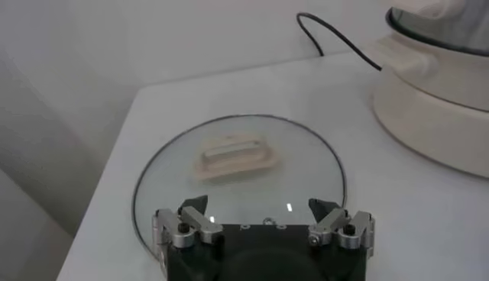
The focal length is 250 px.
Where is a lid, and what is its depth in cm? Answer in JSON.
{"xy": [255, 161], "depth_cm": 31.3}
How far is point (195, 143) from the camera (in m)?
0.40
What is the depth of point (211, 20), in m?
0.53
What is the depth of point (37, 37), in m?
0.50
